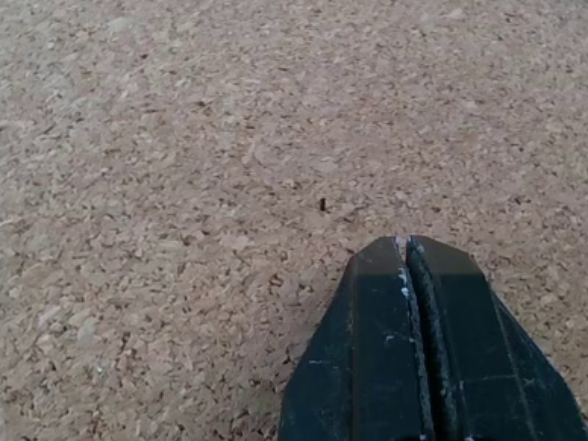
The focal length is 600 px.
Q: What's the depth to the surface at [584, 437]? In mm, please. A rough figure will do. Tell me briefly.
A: 60 mm or so.
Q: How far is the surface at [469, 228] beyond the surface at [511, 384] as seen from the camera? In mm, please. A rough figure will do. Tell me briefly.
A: The surface at [469, 228] sits 51 mm further back.
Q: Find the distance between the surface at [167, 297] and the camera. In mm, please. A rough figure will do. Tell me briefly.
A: Around 105 mm.
